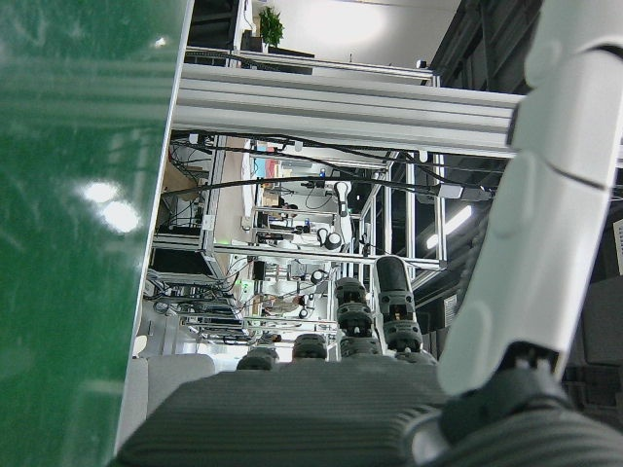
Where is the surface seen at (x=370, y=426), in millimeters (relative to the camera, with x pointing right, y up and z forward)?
(10, -34, 80)

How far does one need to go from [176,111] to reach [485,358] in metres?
0.44

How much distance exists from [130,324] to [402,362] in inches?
7.00

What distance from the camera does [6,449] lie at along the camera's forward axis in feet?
0.43

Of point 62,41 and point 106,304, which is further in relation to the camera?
point 106,304

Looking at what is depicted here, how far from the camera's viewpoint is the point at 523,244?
0.213ft

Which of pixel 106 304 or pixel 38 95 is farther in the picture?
pixel 106 304

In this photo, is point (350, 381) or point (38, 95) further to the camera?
point (38, 95)

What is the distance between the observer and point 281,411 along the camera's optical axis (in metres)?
0.09

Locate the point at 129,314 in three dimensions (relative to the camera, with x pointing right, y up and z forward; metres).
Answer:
(-0.095, -0.040, 0.233)

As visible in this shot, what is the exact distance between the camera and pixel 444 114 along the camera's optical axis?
46.0 centimetres

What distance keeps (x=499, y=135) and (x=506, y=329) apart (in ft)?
1.51

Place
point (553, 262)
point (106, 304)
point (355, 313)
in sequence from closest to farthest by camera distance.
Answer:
1. point (553, 262)
2. point (106, 304)
3. point (355, 313)

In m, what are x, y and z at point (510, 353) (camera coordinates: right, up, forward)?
(0.028, -0.017, 0.065)

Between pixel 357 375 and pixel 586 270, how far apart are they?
0.166 feet

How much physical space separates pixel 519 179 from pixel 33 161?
0.418ft

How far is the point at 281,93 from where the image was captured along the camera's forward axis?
454 millimetres

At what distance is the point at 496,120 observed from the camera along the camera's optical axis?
0.47 m

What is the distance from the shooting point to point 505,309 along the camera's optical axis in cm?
6.5

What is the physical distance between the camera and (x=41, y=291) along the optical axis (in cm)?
14.2

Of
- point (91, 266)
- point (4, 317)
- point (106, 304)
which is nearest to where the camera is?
point (4, 317)

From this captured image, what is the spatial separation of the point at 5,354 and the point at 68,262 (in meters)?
0.04

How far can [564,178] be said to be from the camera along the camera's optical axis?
6.4 cm
